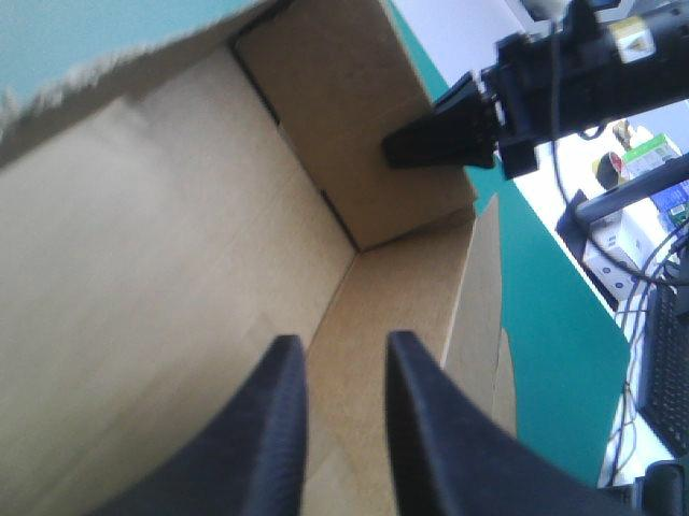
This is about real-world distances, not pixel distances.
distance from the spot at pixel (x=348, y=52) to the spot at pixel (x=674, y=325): 85.5 cm
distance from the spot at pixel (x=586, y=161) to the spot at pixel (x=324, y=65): 81.5 cm
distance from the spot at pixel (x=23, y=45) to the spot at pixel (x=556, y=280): 66.1 cm
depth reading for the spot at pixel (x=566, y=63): 32.2 cm
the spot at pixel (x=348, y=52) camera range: 33.7 cm
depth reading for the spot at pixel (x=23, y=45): 39.6 cm
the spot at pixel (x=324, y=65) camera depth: 34.5 cm
